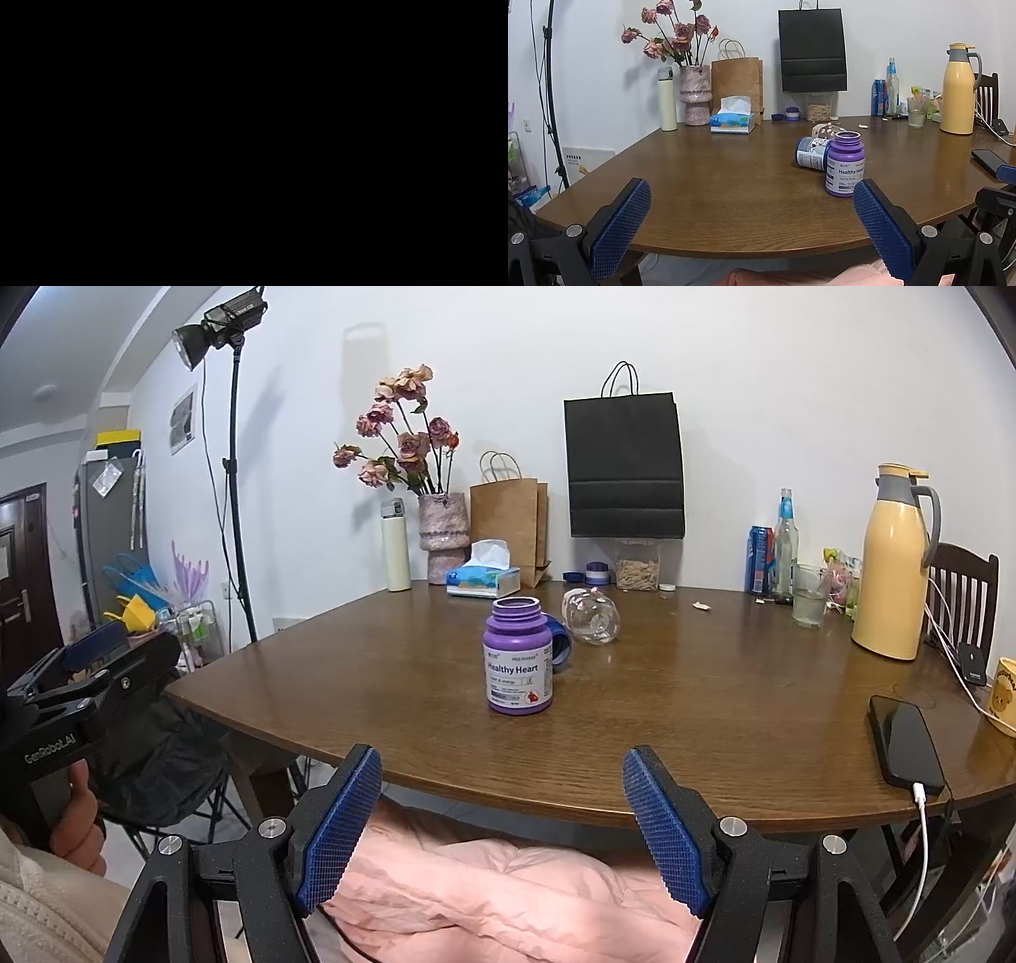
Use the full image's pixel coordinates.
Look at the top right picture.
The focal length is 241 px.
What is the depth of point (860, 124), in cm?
80.9
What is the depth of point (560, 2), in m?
0.954
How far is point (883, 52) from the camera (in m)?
0.964
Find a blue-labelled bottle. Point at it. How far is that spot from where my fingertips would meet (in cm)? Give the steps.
Where the fingertips would meet: pixel (750, 172), depth ≈ 13.1 cm
Blue-labelled bottle: pixel (811, 152), depth ≈ 45.4 cm
Forward = object depth - fingertip depth = 45.4 - 13.1 = 32.3 cm
Right of the fingertips ≈ 11.8 cm
Down from the fingertips ≈ 4.9 cm
Distance = √(forward² + right² + down²) = √(32.3² + 11.8² + 4.9²) = 34.7 cm
